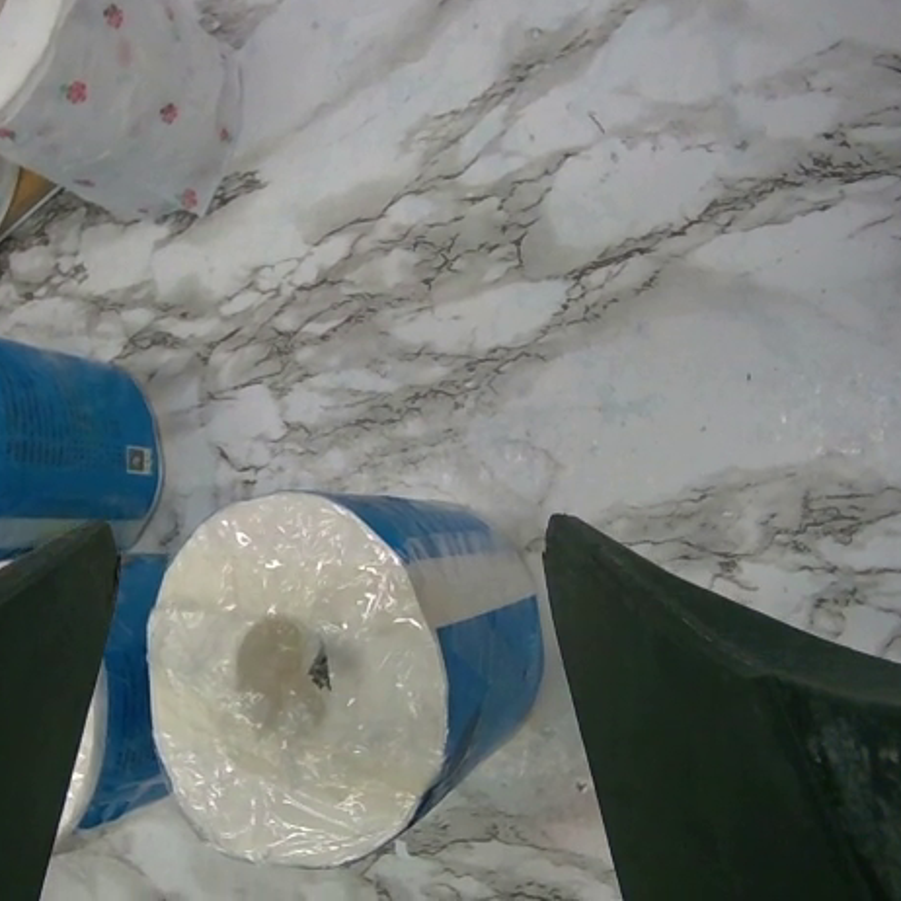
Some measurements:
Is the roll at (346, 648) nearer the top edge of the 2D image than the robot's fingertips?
No.
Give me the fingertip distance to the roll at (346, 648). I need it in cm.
Roughly 7.9 cm.
